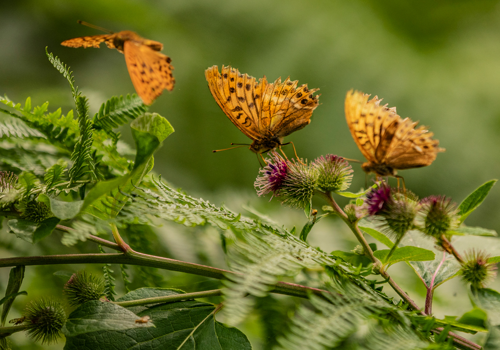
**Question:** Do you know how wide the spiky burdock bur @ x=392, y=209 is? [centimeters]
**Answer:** 1.8 cm

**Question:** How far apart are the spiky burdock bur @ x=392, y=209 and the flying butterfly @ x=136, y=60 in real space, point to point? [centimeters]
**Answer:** 12.9 cm

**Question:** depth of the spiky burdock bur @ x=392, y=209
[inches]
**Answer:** 7.1 in

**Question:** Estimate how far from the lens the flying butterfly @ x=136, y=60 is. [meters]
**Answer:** 0.206 m

